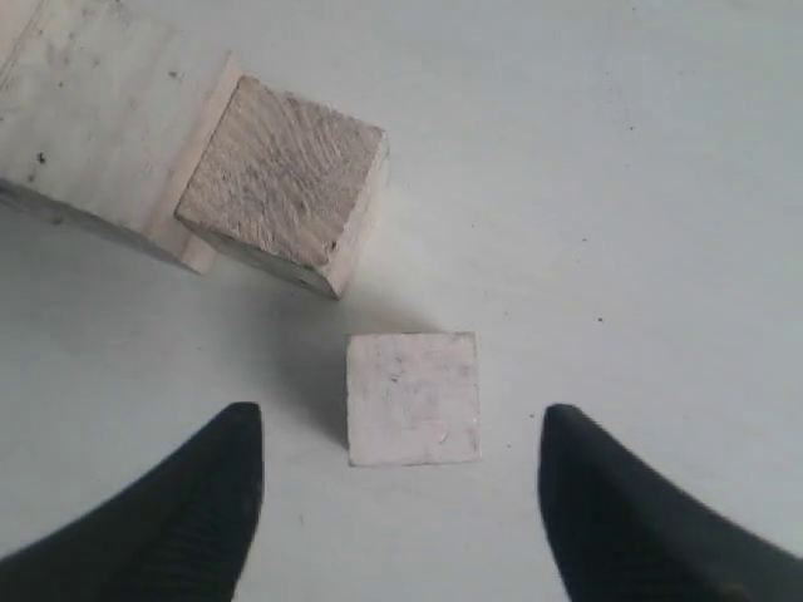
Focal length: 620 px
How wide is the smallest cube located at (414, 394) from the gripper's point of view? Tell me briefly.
About 0.038 m, judging by the image.
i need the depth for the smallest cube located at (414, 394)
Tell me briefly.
It's about 0.180 m away.
